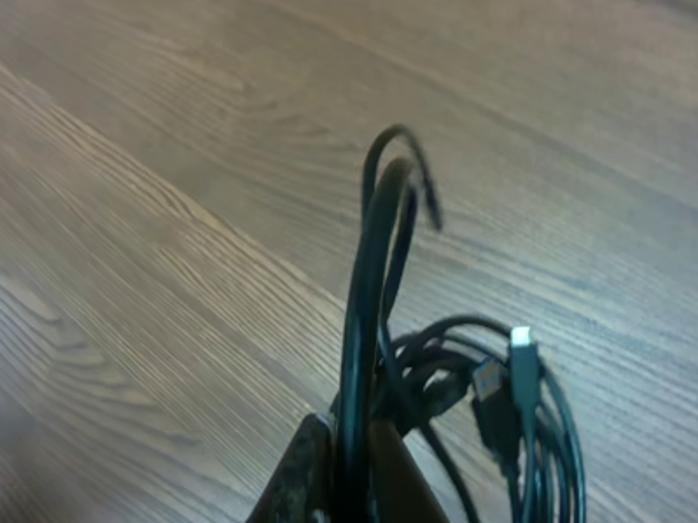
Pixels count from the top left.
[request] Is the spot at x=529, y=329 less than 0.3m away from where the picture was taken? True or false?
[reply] false
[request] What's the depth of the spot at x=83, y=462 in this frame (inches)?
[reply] approx. 19.6in
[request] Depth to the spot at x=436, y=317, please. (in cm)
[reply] approx. 45.6cm
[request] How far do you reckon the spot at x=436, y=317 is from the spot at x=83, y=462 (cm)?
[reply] approx. 32.7cm
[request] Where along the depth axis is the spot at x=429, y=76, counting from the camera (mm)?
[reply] approx. 510mm
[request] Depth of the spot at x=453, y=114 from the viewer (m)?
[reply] approx. 0.495m
